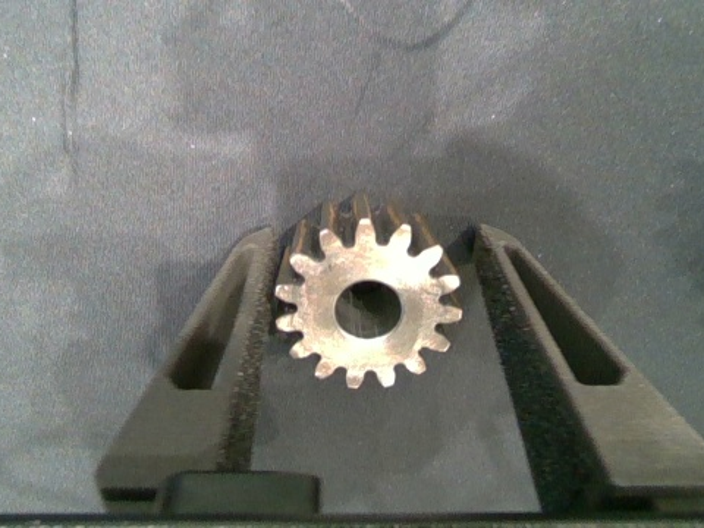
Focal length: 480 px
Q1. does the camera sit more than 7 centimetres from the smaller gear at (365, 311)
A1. Yes.

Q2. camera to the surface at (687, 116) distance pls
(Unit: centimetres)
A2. 11.7 centimetres.

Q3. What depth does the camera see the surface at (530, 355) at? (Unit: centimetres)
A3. 8.9 centimetres.

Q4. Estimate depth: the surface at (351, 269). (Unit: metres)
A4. 0.100 metres.

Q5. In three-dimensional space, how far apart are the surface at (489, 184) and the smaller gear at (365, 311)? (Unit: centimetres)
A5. 4.5 centimetres.

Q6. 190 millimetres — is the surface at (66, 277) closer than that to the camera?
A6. Yes.

